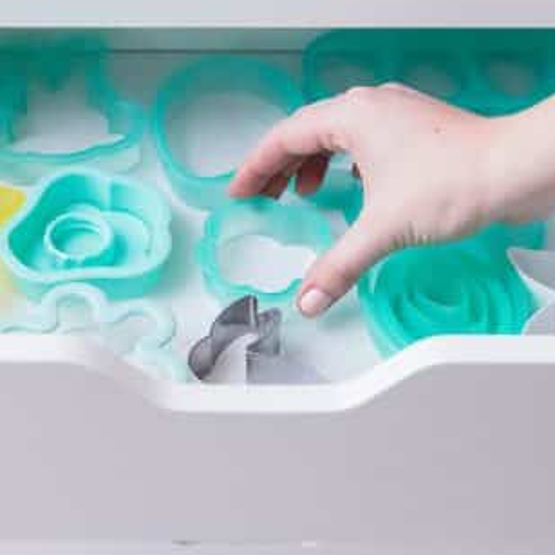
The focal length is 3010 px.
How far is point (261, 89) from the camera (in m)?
1.12
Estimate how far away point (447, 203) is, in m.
0.97
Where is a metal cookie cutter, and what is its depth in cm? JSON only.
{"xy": [257, 348], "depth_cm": 100.8}
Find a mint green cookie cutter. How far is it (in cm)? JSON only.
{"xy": [103, 322], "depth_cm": 101.4}
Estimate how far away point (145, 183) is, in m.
1.06
